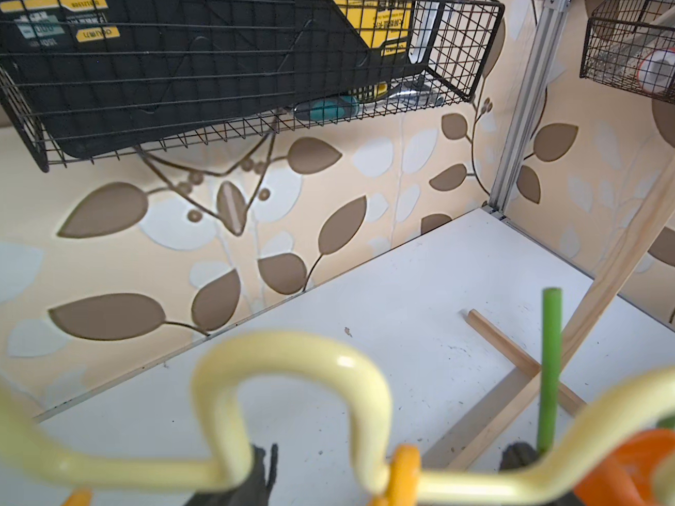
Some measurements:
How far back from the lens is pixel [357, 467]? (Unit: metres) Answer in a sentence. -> Relative to the camera, pixel [357, 467] sits at a depth of 0.073 m.
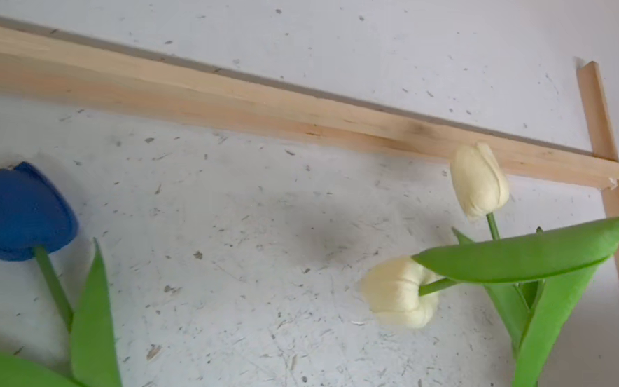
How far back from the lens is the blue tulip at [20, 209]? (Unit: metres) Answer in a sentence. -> Relative to the camera, the blue tulip at [20, 209] sits at a depth of 0.260 m.
